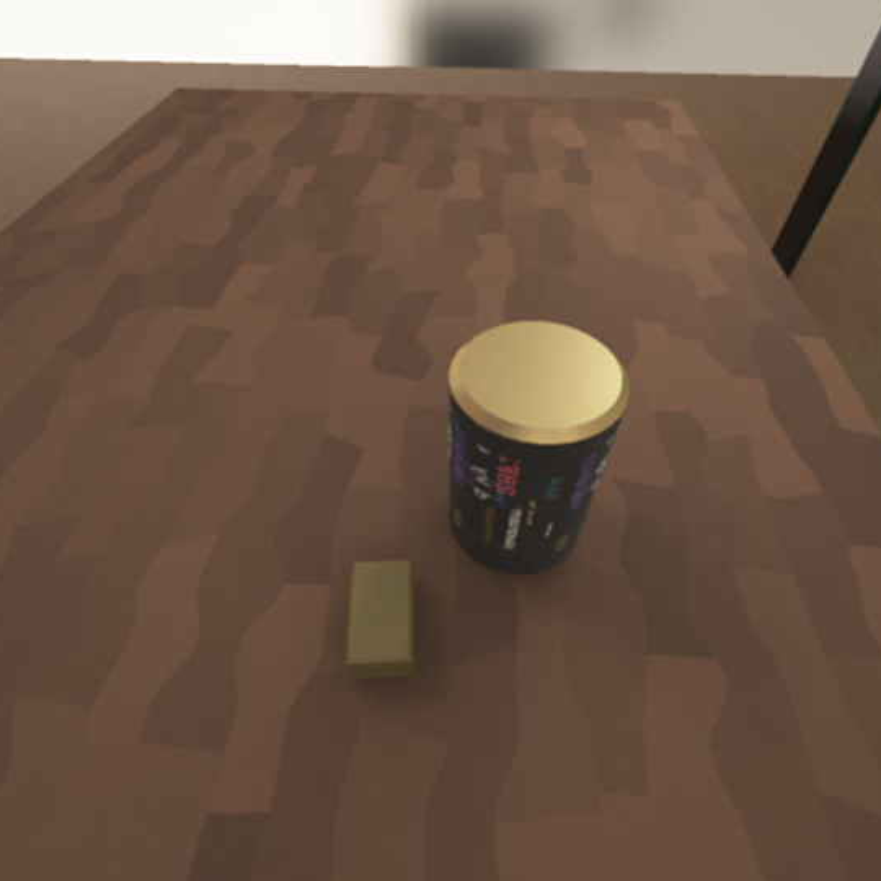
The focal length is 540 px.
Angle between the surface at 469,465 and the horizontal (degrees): 90
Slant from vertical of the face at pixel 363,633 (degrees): 90
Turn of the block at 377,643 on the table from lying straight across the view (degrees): 88
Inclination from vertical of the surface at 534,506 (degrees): 0
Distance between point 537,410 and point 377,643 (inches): 4.9
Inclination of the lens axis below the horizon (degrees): 48
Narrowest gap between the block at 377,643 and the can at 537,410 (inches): 1.2
